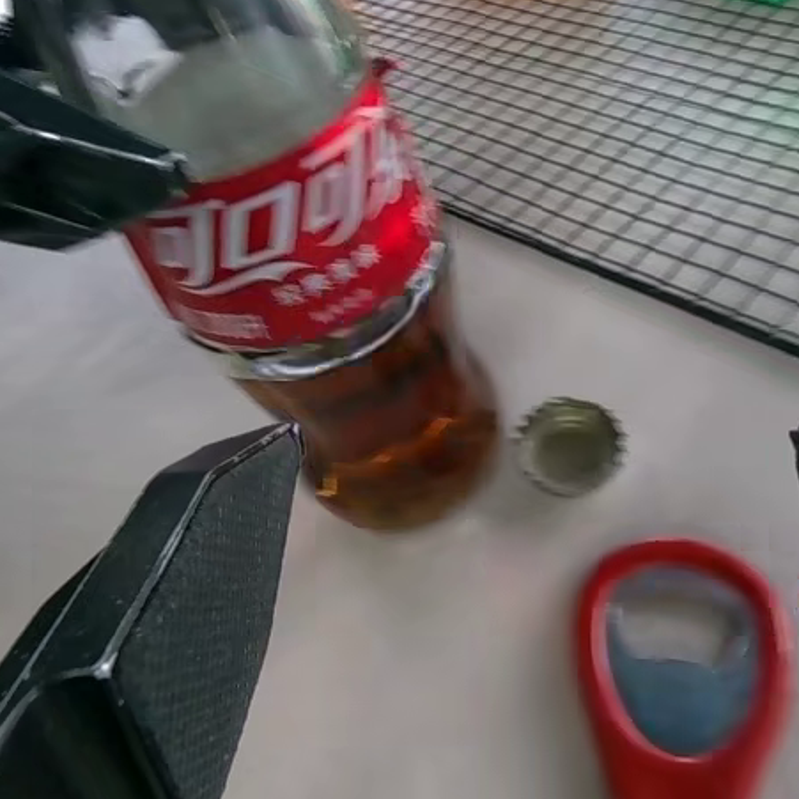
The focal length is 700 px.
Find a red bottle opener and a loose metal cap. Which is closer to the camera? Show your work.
Red bottle opener: pixel (682, 674), depth ≈ 14.4 cm
Loose metal cap: pixel (567, 443), depth ≈ 18.2 cm
Compare the depths: 14.4 < 18.2
Closer: red bottle opener
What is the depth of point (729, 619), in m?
0.149
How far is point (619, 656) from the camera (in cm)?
14.8
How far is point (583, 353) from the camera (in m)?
0.202
